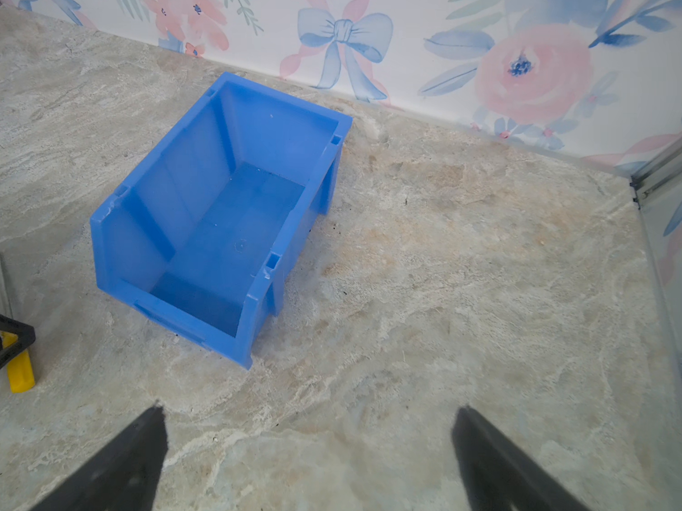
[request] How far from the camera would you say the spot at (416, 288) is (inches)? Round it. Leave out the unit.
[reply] 14
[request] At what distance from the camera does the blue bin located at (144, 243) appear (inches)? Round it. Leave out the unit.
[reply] 11
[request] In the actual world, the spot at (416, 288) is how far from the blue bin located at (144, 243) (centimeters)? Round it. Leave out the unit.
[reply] 30
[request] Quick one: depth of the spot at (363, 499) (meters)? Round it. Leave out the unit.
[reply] 0.27
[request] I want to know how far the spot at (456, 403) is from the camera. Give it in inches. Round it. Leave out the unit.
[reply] 12
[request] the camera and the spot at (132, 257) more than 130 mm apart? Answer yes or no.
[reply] yes
